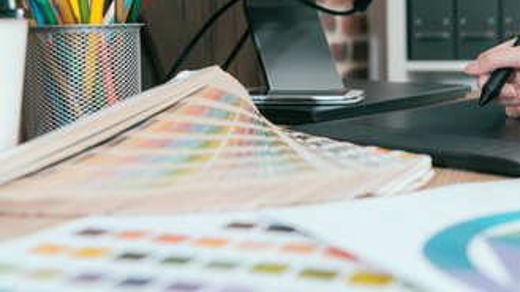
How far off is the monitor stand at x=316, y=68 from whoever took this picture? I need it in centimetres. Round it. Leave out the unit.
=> 93
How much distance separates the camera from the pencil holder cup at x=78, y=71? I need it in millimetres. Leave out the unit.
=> 676
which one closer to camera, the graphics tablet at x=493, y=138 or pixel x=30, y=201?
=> pixel x=30, y=201
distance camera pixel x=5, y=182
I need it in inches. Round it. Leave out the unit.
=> 21
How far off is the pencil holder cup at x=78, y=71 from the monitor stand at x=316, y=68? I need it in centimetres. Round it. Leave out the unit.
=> 30
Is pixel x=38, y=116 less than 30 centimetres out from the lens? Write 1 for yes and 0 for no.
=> 0
